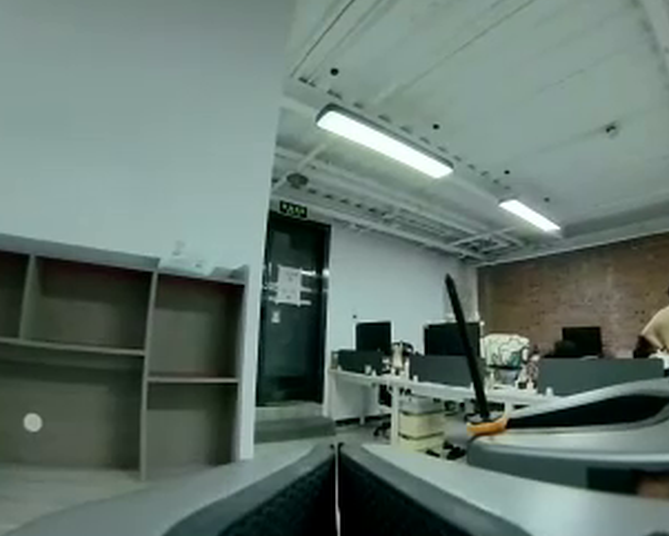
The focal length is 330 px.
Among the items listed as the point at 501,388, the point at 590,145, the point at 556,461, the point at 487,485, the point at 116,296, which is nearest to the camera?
the point at 487,485

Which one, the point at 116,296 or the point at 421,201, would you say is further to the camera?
the point at 421,201

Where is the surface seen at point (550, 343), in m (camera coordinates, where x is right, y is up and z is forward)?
(3.190, -1.095, 4.422)

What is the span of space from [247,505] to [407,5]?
2.189 m

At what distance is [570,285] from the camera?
432.1cm

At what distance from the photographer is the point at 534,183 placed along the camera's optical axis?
3417 millimetres

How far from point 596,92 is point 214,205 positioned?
272.1 centimetres

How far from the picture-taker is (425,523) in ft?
0.215

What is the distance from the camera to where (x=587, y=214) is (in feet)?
13.116

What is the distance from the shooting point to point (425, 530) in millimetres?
65

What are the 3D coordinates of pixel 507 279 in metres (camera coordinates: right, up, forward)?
(2.815, -0.166, 5.125)

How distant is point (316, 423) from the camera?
142.99 inches

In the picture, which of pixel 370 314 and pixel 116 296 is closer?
pixel 116 296

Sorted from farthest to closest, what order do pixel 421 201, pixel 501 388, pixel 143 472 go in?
pixel 421 201, pixel 501 388, pixel 143 472

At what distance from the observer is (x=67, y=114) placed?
81.8 centimetres

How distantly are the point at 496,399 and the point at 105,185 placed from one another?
2.546 m

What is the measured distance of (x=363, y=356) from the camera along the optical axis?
11.699 ft

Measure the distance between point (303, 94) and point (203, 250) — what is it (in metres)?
1.680

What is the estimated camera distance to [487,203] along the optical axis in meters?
3.896

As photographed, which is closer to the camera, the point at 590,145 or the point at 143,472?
the point at 143,472

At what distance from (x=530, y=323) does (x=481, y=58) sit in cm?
412.7

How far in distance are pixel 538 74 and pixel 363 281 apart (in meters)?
3.125

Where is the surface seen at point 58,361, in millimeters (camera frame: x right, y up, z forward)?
(-737, -244, 727)
